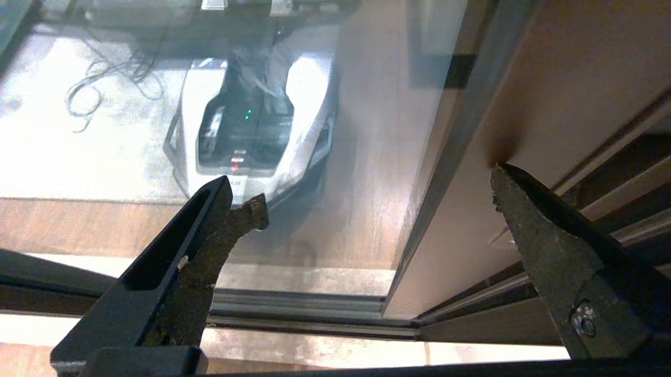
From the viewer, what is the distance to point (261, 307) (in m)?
1.13

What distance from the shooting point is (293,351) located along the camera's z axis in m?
1.08

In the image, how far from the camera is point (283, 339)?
3.588 ft

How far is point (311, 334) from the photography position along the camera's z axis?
109.0cm

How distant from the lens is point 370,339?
1.07 meters

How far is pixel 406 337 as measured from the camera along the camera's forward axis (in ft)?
3.50

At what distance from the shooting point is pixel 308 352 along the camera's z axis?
1.07 m

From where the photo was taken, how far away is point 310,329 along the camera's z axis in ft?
3.58

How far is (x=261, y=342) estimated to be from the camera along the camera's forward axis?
3.626ft
